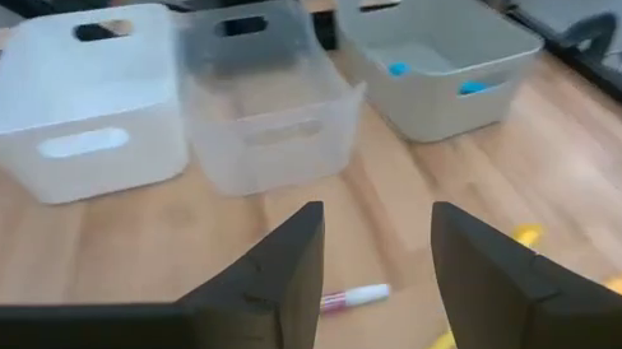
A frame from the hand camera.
Operator: In the image from the wrist camera, what shift lines the gripper up on the yellow marker at column 528, row 233?
Robot: Right 12.6 cm, down 10.9 cm
Operator: What direction, left or right, puts the gripper in line with the white bin at column 108, row 140?
Robot: Left
Operator: What forward advance puts the fingertips level with the yellow marker at column 528, row 233?
Robot: About 16.7 cm
Operator: Approach-axis distance from fingertips to the white bin at column 108, row 140, please.
Robot: About 19.4 cm
